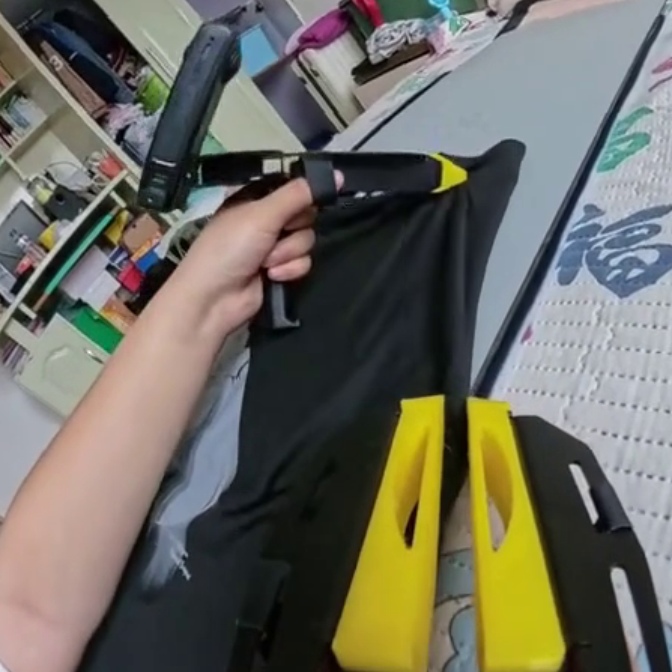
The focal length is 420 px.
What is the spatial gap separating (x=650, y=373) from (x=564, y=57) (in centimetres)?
66.8

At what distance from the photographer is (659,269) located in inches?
7.65

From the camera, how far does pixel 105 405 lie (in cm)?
29.5

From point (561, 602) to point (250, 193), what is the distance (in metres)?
0.324

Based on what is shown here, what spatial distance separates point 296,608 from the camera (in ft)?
0.204

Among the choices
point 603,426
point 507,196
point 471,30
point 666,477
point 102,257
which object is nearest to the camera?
point 666,477

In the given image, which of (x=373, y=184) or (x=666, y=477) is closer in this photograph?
(x=666, y=477)

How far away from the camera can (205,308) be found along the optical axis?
1.034 ft

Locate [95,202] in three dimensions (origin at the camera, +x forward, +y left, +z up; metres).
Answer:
(2.469, 1.523, 0.854)

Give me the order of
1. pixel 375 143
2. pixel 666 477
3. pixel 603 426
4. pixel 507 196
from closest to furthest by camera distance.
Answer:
pixel 666 477 < pixel 603 426 < pixel 507 196 < pixel 375 143

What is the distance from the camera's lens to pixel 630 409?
0.159 meters

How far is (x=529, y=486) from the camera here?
0.255ft

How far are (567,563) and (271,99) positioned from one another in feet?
11.861

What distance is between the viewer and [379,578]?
0.065 meters

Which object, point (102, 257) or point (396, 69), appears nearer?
point (396, 69)

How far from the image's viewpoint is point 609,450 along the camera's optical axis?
155 mm

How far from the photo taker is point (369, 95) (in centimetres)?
204.8

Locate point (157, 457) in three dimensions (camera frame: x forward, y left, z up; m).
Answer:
(0.312, 0.141, -0.087)

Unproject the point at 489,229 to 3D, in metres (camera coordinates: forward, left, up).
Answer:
(0.289, -0.106, 0.080)

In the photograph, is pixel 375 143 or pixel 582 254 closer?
pixel 582 254

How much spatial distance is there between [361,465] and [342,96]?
8.799 ft

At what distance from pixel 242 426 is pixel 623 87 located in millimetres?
529

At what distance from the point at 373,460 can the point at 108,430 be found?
0.879ft
